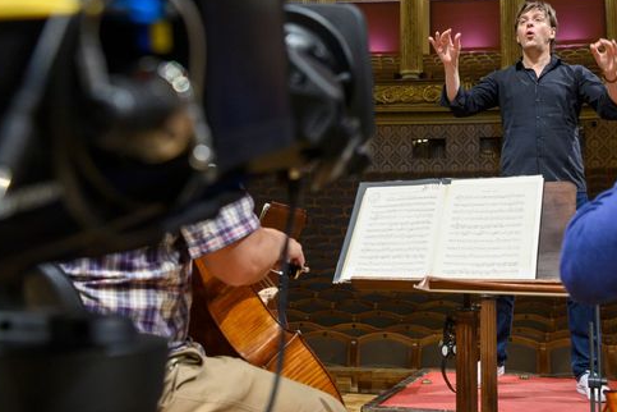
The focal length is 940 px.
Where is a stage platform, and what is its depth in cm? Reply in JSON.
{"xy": [516, 408], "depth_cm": 327.2}
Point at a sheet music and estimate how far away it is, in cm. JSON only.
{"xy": [489, 229], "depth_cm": 256.0}
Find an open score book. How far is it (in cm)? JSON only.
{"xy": [443, 229], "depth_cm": 259.1}
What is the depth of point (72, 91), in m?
1.238
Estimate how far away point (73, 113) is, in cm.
123.9
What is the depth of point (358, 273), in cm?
260.1
